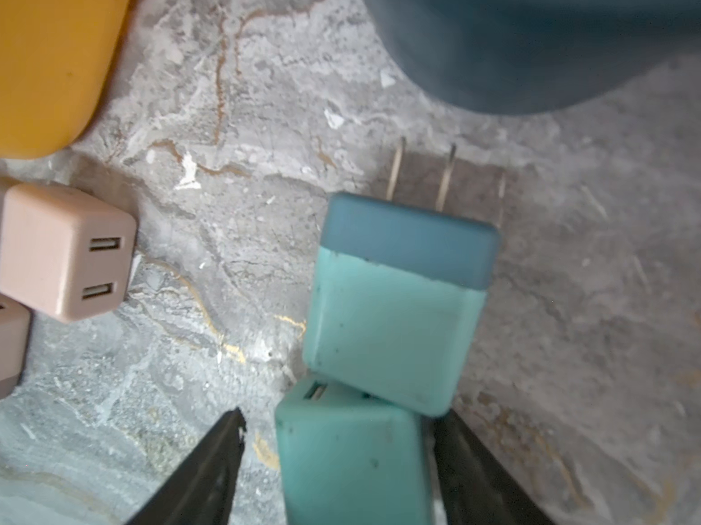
Measured from the camera, the farther of pixel (70, 273) and the marble tabletop located at (628, 270) is pixel (70, 273).
The actual distance between the marble tabletop located at (628, 270) and pixel (403, 412) is close to 2.8 inches.
Of pixel (86, 116) and pixel (403, 412), the one sitting further away is pixel (86, 116).
In this photo, of pixel (615, 164) and pixel (199, 296), the one closer to the camera is pixel (615, 164).
Pixel (199, 296) and pixel (671, 354) are 6.0 inches apart.
The distance between the lens and pixel (671, 354) is 3.2 inches.
